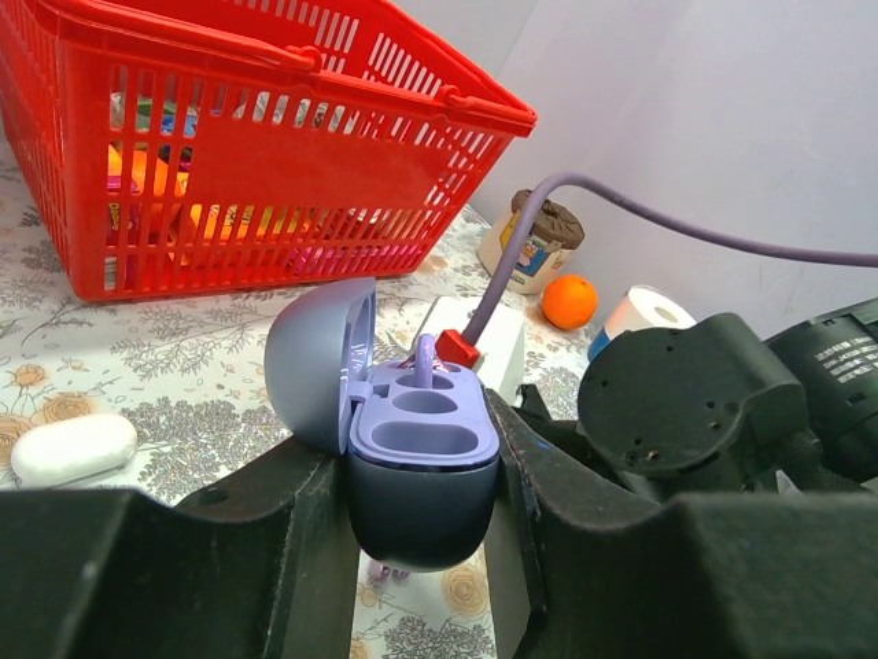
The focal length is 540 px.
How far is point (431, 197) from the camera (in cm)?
58.8
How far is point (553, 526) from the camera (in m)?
0.064
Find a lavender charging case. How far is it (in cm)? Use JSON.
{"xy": [416, 438], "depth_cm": 10.0}
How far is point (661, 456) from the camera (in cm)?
18.3
